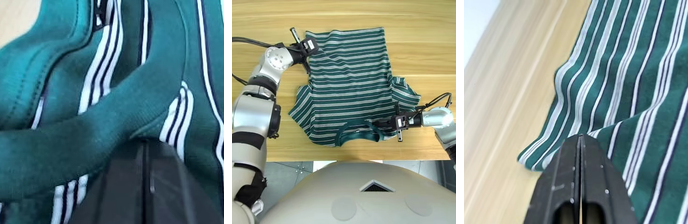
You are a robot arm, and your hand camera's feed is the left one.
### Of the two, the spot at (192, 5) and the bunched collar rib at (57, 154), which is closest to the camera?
the bunched collar rib at (57, 154)

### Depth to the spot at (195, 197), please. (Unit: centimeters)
approximately 6.3 cm

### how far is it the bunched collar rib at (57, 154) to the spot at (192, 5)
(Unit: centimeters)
approximately 12.2 cm

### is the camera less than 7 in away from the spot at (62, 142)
yep

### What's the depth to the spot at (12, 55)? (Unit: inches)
approximately 4.2 in

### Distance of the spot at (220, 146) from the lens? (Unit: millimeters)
approximately 102 mm

